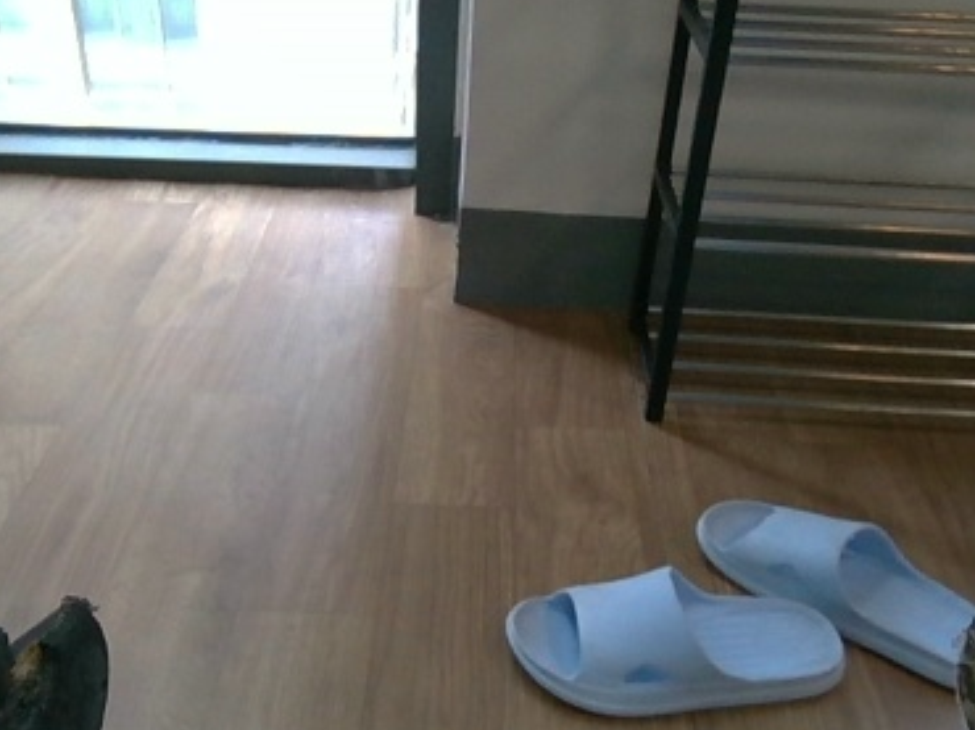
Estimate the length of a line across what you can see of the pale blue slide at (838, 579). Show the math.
Actual size ~ 7.6 cm
Opposite edges: (822, 612), (867, 522)
Size in pixels = sqrt((867 - 822)**2 + (612 - 522)**2) = 101 px
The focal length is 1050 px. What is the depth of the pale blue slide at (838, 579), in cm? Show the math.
Depth = focal length * actual size / size in pixels = 1050 * 7.6 / 101 = 79.0 cm
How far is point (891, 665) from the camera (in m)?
0.747
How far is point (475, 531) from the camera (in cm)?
86.7
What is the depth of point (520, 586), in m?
0.816
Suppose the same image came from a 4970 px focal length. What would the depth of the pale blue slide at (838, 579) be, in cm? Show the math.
Depth = focal length * actual size / size in pixels = 4970 * 7.6 / 101 = 374.0 cm
